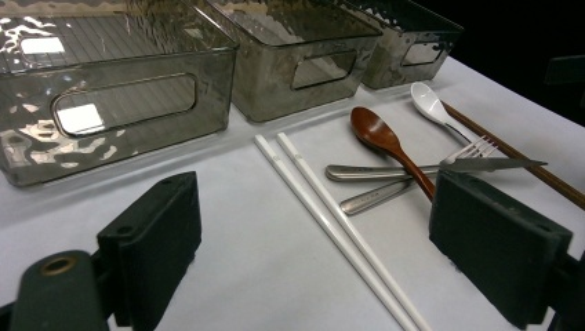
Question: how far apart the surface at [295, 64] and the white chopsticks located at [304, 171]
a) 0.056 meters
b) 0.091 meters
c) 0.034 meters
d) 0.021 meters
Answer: b

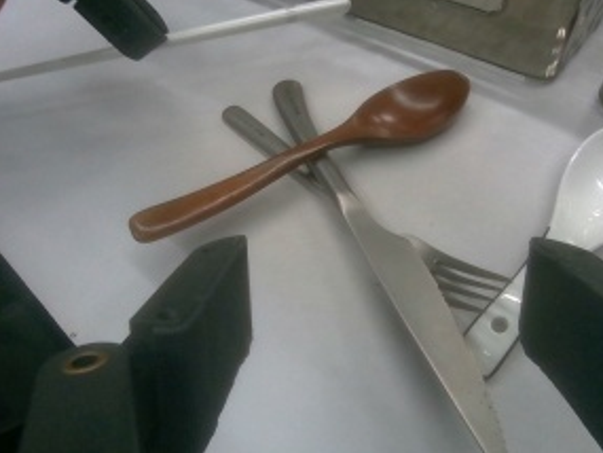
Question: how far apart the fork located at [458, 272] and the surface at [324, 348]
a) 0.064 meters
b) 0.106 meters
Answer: a

